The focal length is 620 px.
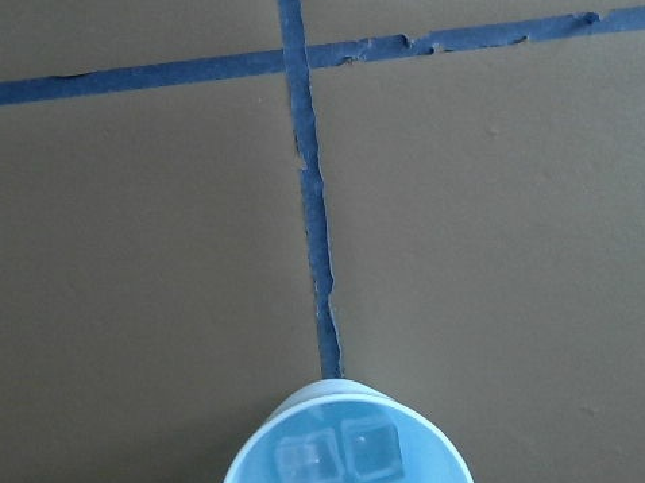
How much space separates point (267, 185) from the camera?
265 millimetres

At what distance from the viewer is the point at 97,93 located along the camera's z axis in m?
0.264

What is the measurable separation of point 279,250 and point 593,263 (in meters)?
0.133

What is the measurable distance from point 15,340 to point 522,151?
0.229 metres

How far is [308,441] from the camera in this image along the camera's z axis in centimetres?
25.4

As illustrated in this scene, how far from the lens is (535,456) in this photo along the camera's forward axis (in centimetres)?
26.4

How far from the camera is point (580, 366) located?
26.6 cm

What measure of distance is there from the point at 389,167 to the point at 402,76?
0.129 feet

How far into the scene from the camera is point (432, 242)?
0.266 m

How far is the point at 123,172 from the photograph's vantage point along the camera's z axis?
0.865ft

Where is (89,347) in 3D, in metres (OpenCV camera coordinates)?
(-0.098, 0.045, 0.261)

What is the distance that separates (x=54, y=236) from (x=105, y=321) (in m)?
0.042

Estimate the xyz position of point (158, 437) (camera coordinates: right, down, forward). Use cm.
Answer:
(-6.9, 8.3, 26.1)

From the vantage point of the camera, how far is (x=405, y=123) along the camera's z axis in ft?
0.876

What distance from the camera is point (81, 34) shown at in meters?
0.265

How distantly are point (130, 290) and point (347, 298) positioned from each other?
92mm

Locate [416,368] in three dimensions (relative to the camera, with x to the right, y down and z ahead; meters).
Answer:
(0.040, 0.054, 0.264)

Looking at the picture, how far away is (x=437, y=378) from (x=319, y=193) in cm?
9.3
